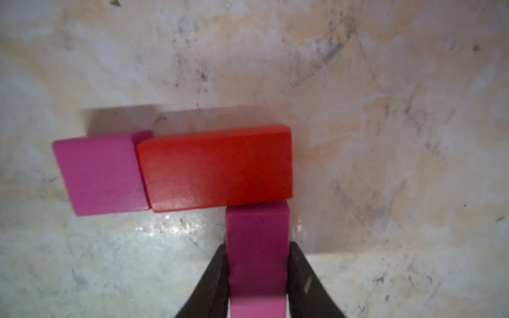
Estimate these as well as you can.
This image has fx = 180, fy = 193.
The red-orange block at (x=230, y=167) closer than 0.13 m to the fingertips?
yes

For the fingertips to meet the pink block at (x=257, y=223), what sideways, vertical and forward/back shift is required in meters? Reply in plain English.
To land the fingertips on the pink block at (x=257, y=223), translate the gripper 0.000 m to the right, 0.029 m up and 0.005 m back.

